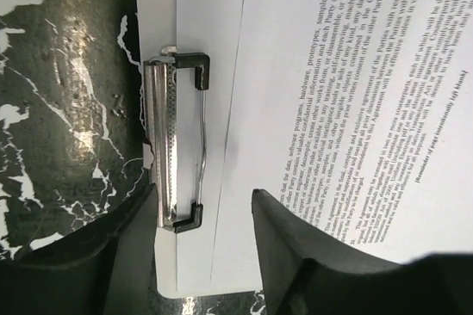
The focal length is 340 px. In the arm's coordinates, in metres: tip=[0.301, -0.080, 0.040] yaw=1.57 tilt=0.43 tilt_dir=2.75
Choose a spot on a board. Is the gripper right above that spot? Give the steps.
Board: at (156, 7)
Going straight down, the gripper lands at: (198, 165)
Offset right in the image ≈ -0.017 m
Offset up in the image ≈ 0.075 m
Image right, in the arm's axes = (cos(yaw), sin(yaw)) = (cos(1.57), sin(1.57)) = (0.001, 1.000)
Image up, in the arm's axes = (-sin(yaw), cos(yaw)) = (-1.000, 0.001)
Move = offset right · image right + offset up · image up = -0.017 · (0.001, 1.000) + 0.075 · (-1.000, 0.001) = (-0.075, -0.017) m
New position = tip + move = (0.301, -0.080) + (-0.075, -0.017) = (0.226, -0.097) m
Length of the move = √((-0.075)² + (-0.017)²) = 0.077 m
Lined up (within 0.02 m)? 0.077 ≥ 0.02, so no
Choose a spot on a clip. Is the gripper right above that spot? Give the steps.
Clip: at (162, 140)
Going straight down, the gripper lands at: (198, 165)
Offset right in the image ≈ -0.018 m
Offset up in the image ≈ 0.016 m
Image right, in the arm's axes = (cos(yaw), sin(yaw)) = (cos(1.57), sin(1.57)) = (0.001, 1.000)
Image up, in the arm's axes = (-sin(yaw), cos(yaw)) = (-1.000, 0.001)
Move = offset right · image right + offset up · image up = -0.018 · (0.001, 1.000) + 0.016 · (-1.000, 0.001) = (-0.016, -0.018) m
New position = tip + move = (0.301, -0.080) + (-0.016, -0.018) = (0.285, -0.098) m
Length of the move = √((-0.016)² + (-0.018)²) = 0.024 m
Lined up (within 0.02 m)? 0.024 ≥ 0.02, so no
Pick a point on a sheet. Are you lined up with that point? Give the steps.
Sheet: at (348, 80)
Going straight down, the gripper lands at: (198, 165)
Offset right in the image ≈ 0.073 m
Offset up in the image ≈ 0.043 m
Image right, in the arm's axes = (cos(yaw), sin(yaw)) = (cos(1.57), sin(1.57)) = (0.001, 1.000)
Image up, in the arm's axes = (-sin(yaw), cos(yaw)) = (-1.000, 0.001)
Move = offset right · image right + offset up · image up = 0.073 · (0.001, 1.000) + 0.043 · (-1.000, 0.001) = (-0.043, 0.073) m
New position = tip + move = (0.301, -0.080) + (-0.043, 0.073) = (0.258, -0.007) m
Length of the move = √((-0.043)² + 0.073²) = 0.085 m
Lined up (within 0.02 m)? 0.085 ≥ 0.02, so no
